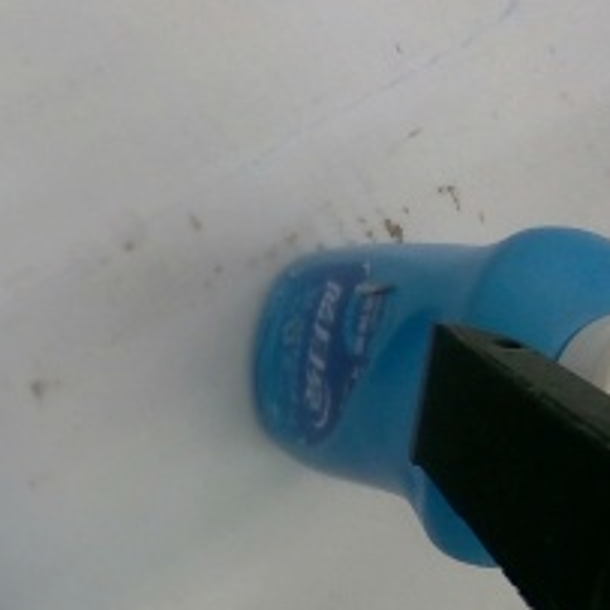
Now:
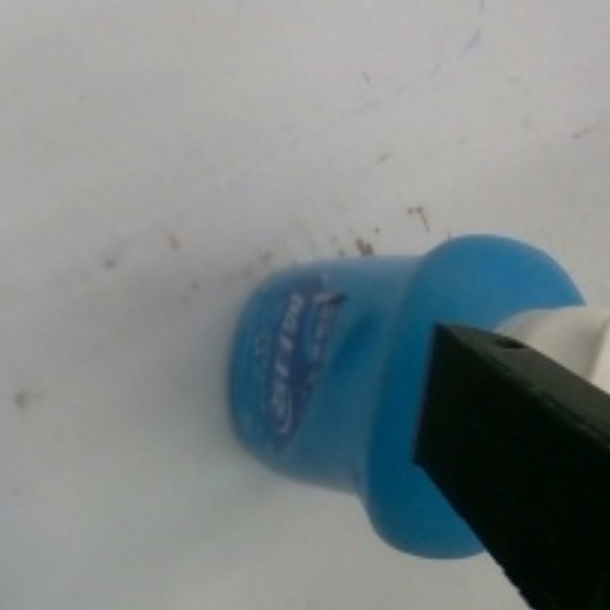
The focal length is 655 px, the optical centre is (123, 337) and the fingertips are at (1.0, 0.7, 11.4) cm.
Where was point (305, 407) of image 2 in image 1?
[345, 402]
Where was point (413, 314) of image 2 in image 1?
[481, 312]
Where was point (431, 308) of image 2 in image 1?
[503, 306]
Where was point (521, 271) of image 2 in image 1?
[605, 269]
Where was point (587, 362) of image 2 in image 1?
out of view
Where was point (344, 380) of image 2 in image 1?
[394, 377]
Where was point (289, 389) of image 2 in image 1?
[327, 382]
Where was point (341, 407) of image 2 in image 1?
[390, 406]
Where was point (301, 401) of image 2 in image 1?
[342, 396]
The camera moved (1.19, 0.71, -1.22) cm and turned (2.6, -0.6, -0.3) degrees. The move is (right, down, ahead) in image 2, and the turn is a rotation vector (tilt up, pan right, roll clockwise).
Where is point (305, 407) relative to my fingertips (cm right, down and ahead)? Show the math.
Match in image 1: (345, 402)
Lens distortion: small
Corrected for the turn = (345, 402) rotated by (-2.6, 0.6, 0.3) degrees = (354, 434)
Shift in x = 354 - 305 = 49 px
Pixels from centre = 354 - 123 = 231 px
Depth = (focal length × move right - pixels from centre × move ahead) / shift = (655 × 1.19 - 231 × (-1.22)) / 49 = (779.45 - (-281.82)) / 49 = 1061.27 / 49 = 21.7 cm
Right of the camera = (x - centre x) × depth / focal length = (305 - 123) × 21.7 / 655 = 6.0 cm
Down from the camera = (y - centre y) × depth / focal length = (407 - 337) × 21.7 / 655 = 2.3 cm
Offset = (right, down, depth) - fingertips = (6.0, 2.3, 21.7) - (1.0, 0.7, 11.4) = (5.0, 1.6, 10.3) cm
Between the fingers? no
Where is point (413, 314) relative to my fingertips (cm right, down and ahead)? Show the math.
Match in image 1: (481, 312)
Lens distortion: small
Corrected for the turn = (481, 312) rotated by (-2.6, 0.6, 0.3) degrees = (490, 344)
Shift in x = 490 - 413 = 77 px
Pixels from centre = 490 - 123 = 367 px
Depth = (focal length × move right - pixels from centre × move ahead) / shift = (655 × 1.19 - 367 × (-1.22)) / 77 = (779.45 - (-447.74)) / 77 = 1227.19 / 77 = 15.9 cm
Right of the camera = (x - centre x) × depth / focal length = (413 - 123) × 15.9 / 655 = 7.0 cm
Down from the camera = (y - centre y) × depth / focal length = (314 - 337) × 15.9 / 655 = -0.6 cm
Offset = (right, down, depth) - fingertips = (7.0, -0.6, 15.9) - (1.0, 0.7, 11.4) = (6.0, -1.3, 4.5) cm
Between the fingers? no
